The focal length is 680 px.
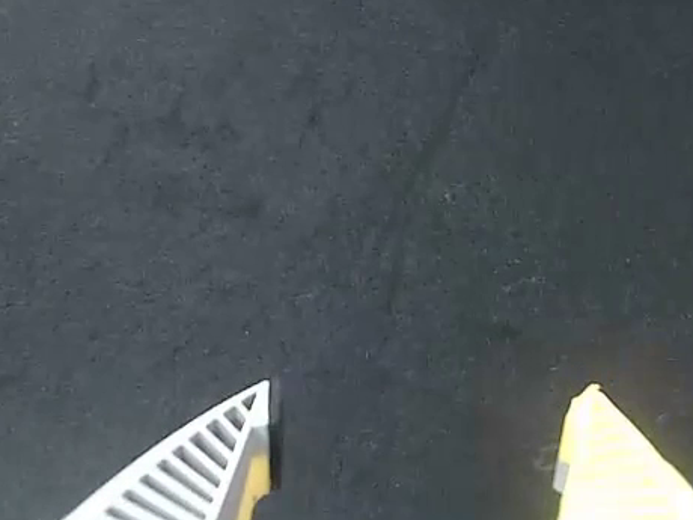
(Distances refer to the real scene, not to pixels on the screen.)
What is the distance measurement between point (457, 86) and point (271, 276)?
123mm

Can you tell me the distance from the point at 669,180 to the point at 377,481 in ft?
0.588

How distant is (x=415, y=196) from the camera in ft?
0.932

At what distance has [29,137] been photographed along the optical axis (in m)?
0.278

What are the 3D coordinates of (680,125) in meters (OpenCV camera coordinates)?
(0.146, -0.059, 0.313)

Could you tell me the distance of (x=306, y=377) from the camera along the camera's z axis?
0.812ft

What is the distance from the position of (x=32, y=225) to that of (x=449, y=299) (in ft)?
0.540

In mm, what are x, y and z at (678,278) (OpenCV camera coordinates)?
(132, 7, 280)

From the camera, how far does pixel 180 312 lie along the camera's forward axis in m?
0.253

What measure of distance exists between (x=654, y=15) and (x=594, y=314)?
161 mm

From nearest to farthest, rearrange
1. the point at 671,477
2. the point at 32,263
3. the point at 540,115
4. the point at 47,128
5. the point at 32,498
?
the point at 671,477, the point at 32,498, the point at 32,263, the point at 47,128, the point at 540,115

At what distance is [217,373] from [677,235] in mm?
193

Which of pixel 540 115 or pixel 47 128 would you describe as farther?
pixel 540 115

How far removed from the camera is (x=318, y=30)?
0.315m

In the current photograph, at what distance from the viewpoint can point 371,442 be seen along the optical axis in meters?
0.240

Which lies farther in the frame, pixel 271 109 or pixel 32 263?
pixel 271 109

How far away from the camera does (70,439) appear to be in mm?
231

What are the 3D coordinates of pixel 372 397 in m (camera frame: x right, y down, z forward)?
(0.010, 0.050, 0.247)

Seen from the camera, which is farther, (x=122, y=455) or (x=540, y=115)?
(x=540, y=115)

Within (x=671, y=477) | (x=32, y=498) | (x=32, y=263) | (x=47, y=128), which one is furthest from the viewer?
(x=47, y=128)

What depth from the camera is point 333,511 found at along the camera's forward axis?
22.9 cm

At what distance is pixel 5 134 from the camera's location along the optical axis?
0.278 m

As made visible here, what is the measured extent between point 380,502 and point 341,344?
0.058 meters
